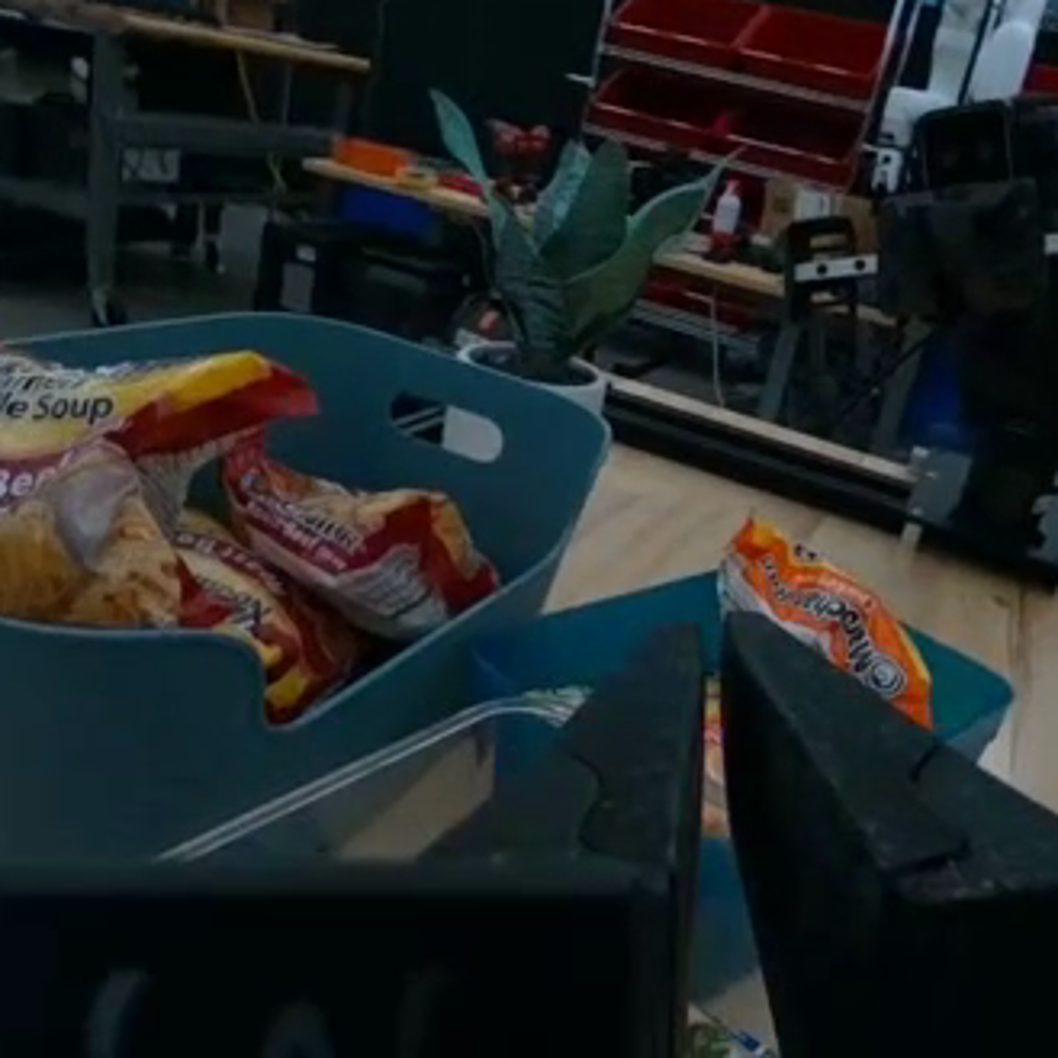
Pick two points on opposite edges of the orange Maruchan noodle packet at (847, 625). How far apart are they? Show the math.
Actual size ~ 9.1 cm
Endpoints: (727, 555), (926, 672)
Apparent size = sqrt((926 - 727)**2 + (672 - 555)**2) = 231 px
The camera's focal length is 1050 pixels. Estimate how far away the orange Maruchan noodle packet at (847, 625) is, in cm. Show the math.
Distance from the camera = focal length * actual size / apparent size = 1050 * 9.1 / 231 = 41.4 cm
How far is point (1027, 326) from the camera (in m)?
0.609
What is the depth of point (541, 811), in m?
0.065
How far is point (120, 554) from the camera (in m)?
0.272
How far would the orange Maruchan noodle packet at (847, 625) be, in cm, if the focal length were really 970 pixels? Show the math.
Distance from the camera = focal length * actual size / apparent size = 970 * 9.1 / 231 = 38.2 cm
